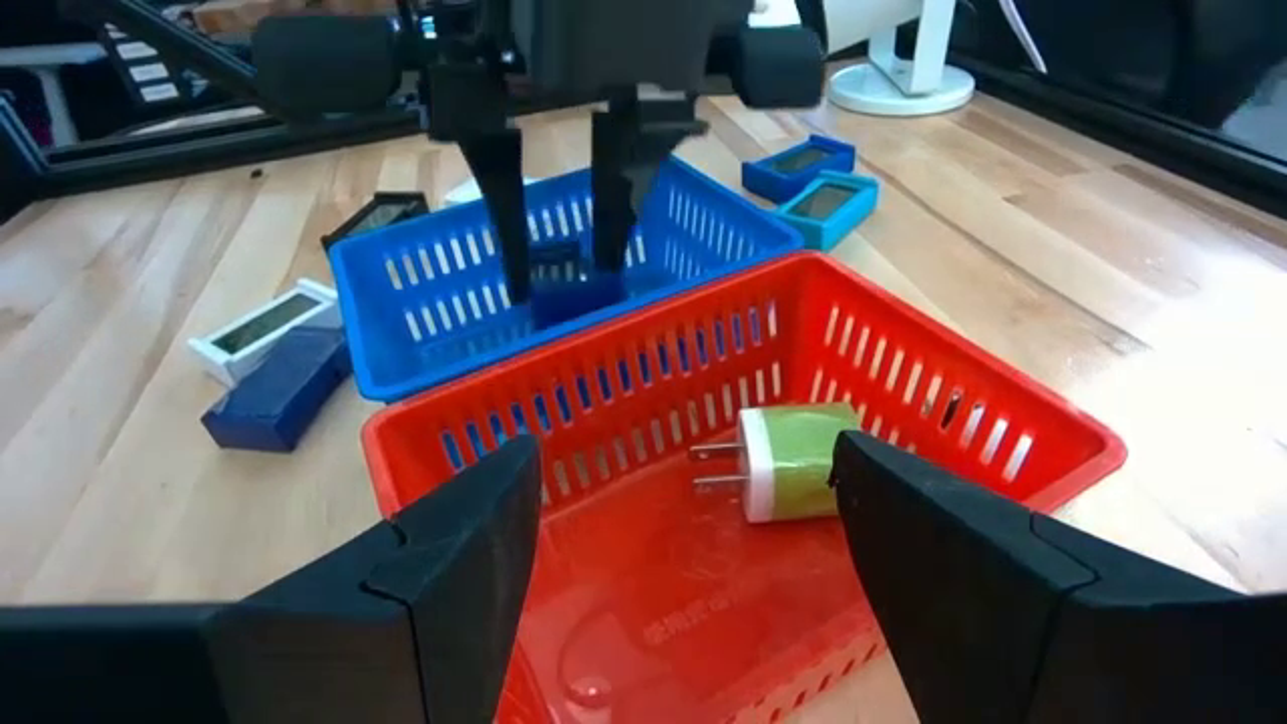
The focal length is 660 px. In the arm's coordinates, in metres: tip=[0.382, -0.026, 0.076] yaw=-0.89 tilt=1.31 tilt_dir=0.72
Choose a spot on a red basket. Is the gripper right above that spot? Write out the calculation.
Red basket: at (698, 622)
Where the gripper would land: below the picture
Offset right in the picture: about -0.007 m
Offset up in the picture: about 0.028 m
Picture right, in the arm's axes = (cos(yaw), sin(yaw)) = (cos(-0.89), sin(-0.89)) = (0.629, -0.777)
Picture up, in the arm's axes = (-sin(yaw), cos(yaw)) = (0.777, 0.629)
Move = offset right * picture right + offset up * picture up = -0.007 * (0.629, -0.777) + 0.028 * (0.777, 0.629) = (0.017, 0.023) m
Target = tip + move = (0.382, -0.026) + (0.017, 0.023) = (0.399, -0.003) m
Length of the move = sqrt(0.017^2 + 0.023^2) = 0.029 m
Lined up (within 0.02 m)? 0.029 >= 0.02, so no
